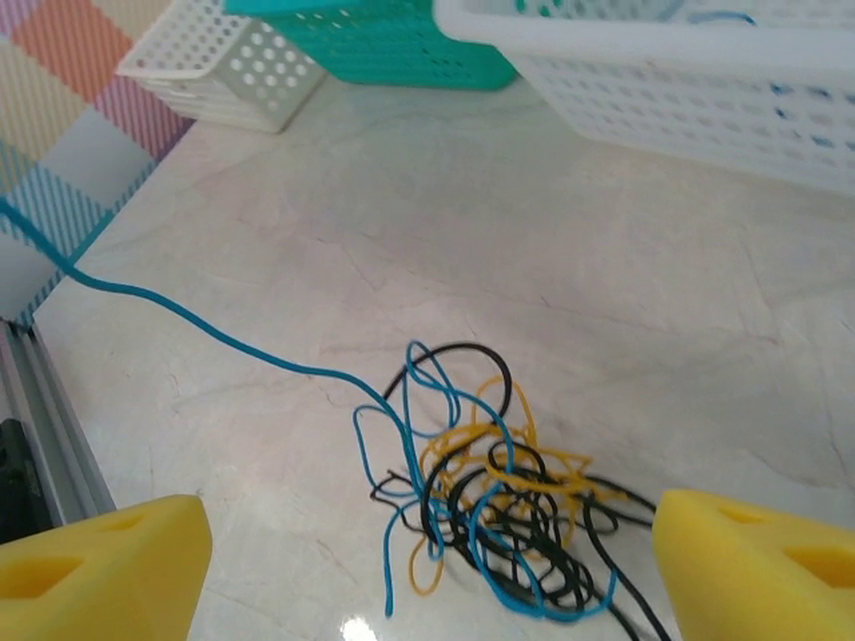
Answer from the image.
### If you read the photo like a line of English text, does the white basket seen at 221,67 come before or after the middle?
Before.

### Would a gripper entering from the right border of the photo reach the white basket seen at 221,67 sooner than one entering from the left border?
No.

